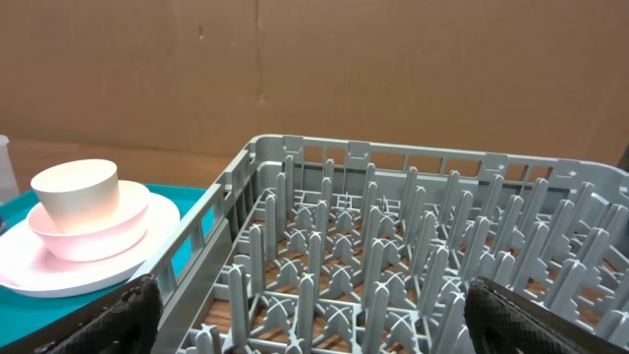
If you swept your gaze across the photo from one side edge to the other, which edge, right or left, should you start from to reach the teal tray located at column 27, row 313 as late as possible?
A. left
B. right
B. right

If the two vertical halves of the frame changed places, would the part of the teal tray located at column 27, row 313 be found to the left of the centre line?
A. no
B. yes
A. no

